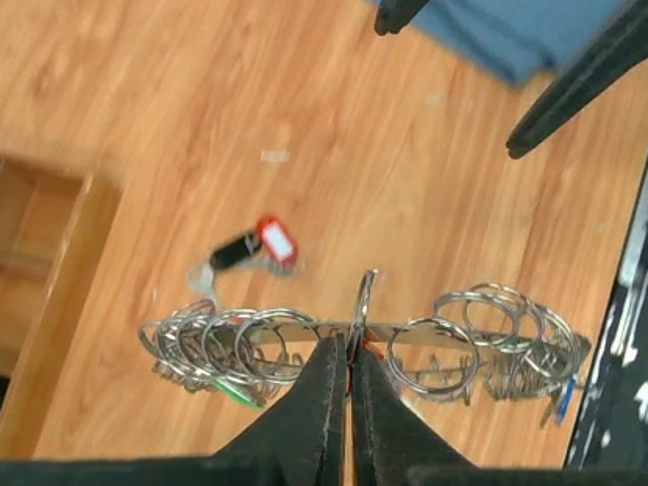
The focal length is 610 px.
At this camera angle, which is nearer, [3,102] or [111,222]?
[111,222]

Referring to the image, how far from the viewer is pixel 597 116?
488 millimetres

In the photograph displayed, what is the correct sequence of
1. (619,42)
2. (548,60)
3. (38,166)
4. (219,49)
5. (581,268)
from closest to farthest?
(619,42)
(581,268)
(548,60)
(38,166)
(219,49)

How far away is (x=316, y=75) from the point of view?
21.80 inches

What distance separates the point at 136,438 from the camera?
493 millimetres

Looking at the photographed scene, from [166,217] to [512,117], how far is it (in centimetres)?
30.8

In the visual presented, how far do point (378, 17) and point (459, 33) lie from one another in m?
0.44

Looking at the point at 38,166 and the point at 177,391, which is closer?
the point at 177,391

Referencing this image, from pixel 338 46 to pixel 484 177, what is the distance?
182mm

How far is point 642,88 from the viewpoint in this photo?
1.596 ft

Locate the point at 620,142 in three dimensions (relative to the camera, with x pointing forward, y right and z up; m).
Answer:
(0.478, 0.236, 0.079)

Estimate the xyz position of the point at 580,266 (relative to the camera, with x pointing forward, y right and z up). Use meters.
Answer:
(0.457, 0.196, -0.018)

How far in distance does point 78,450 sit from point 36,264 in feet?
0.55

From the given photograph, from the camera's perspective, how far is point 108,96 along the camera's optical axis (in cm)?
59.6

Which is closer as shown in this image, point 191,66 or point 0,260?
point 0,260

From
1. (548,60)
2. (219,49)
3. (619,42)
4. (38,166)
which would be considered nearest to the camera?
(619,42)

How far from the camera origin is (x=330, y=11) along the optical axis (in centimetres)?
57.0

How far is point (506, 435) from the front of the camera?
433 millimetres

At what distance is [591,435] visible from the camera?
0.42 metres

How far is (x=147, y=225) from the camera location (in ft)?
1.79

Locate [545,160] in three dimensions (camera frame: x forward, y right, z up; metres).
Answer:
(0.487, 0.179, 0.066)

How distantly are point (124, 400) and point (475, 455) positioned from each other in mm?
286

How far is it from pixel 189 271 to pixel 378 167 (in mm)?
182
